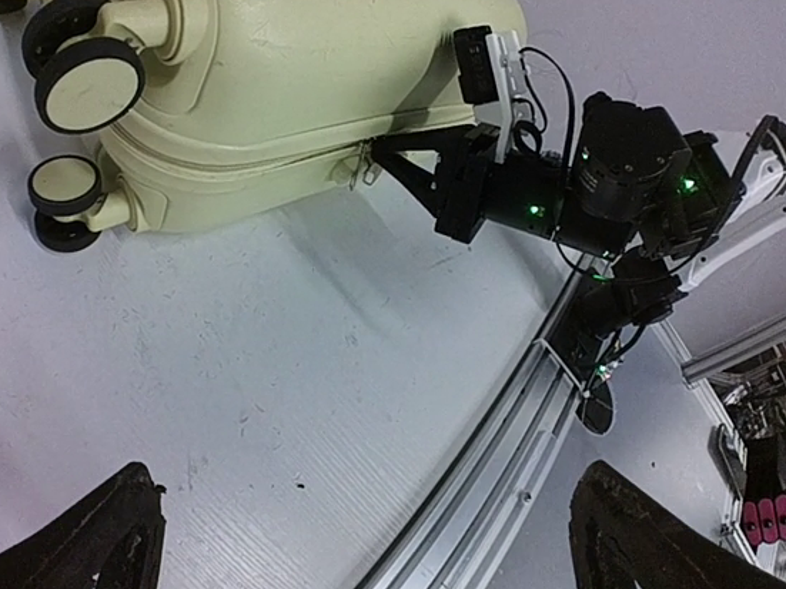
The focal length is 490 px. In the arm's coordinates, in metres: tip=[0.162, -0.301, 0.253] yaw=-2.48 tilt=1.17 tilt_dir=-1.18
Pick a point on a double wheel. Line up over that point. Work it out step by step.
Double wheel: pixel (64, 184)
Going straight down, the gripper lands at: (168, 525)
Error right in the image: about -0.125 m
Error up in the image: about 0.191 m
Image right, in the arm's axes = (cos(yaw), sin(yaw)) = (cos(-2.48), sin(-2.48)) = (-0.789, -0.614)
Image up, in the arm's axes = (-sin(yaw), cos(yaw)) = (0.614, -0.789)
Move = error right * image right + error up * image up = -0.125 * (-0.789, -0.614) + 0.191 * (0.614, -0.789) = (0.216, -0.074) m
New position = tip + move = (0.162, -0.301) + (0.216, -0.074) = (0.378, -0.375) m
Distance to move = sqrt(0.216^2 + (-0.074)^2) = 0.228 m
Lined up before moving (within 0.02 m)? 0.228 >= 0.02, so no
